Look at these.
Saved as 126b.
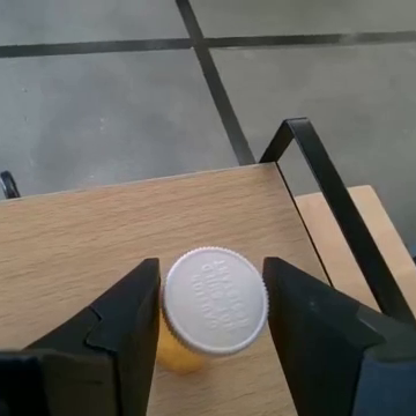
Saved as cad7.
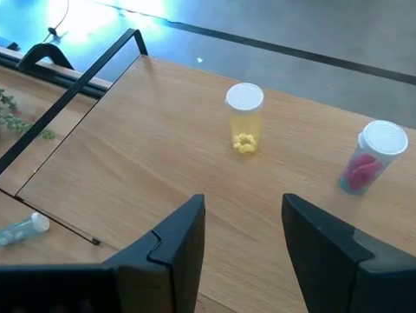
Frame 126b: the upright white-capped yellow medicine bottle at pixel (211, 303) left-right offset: Left: 0.3 cm.
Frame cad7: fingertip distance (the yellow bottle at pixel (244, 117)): 10.4 cm.
